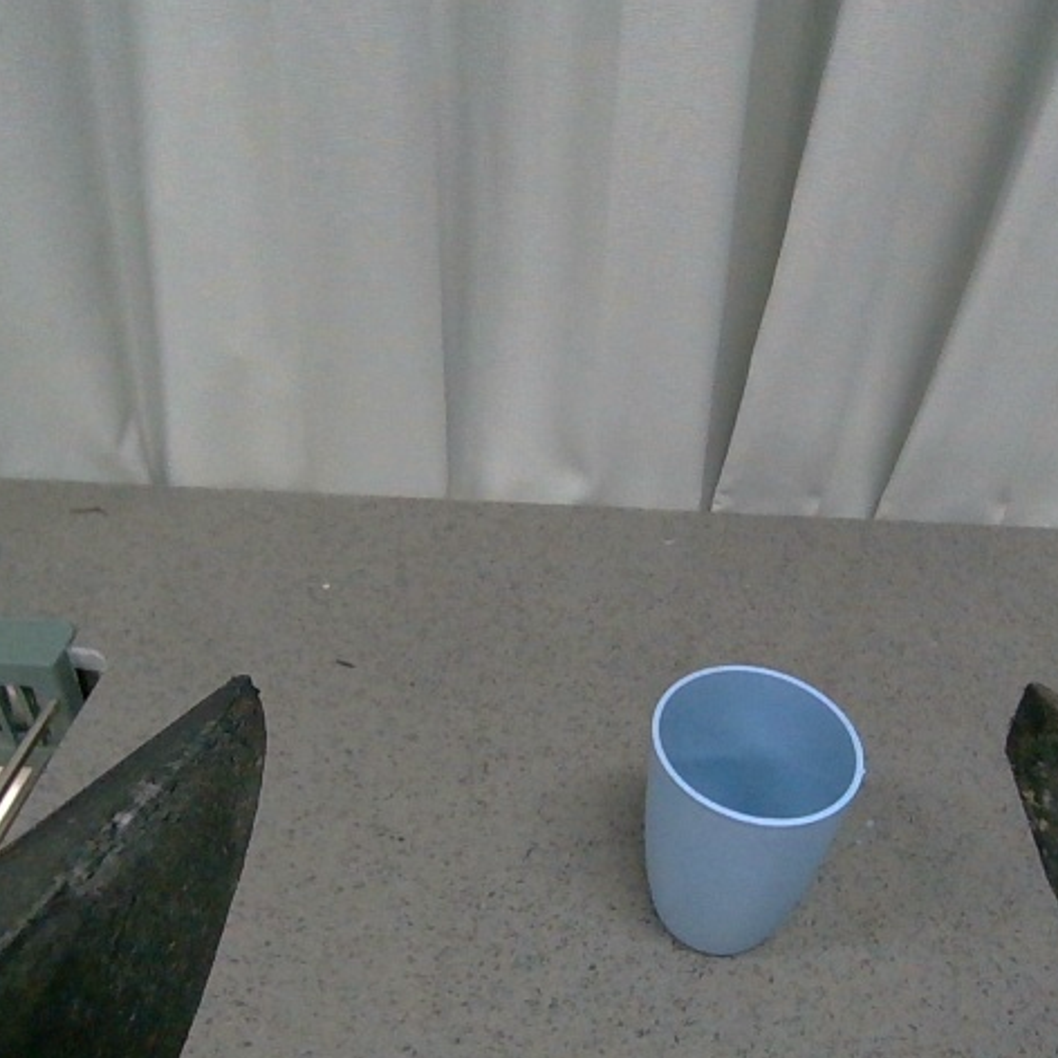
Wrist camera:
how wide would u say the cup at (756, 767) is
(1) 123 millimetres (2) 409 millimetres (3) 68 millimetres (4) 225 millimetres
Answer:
3
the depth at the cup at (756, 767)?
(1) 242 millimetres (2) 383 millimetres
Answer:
2
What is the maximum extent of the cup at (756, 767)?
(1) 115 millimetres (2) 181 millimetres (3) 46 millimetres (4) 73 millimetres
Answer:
1
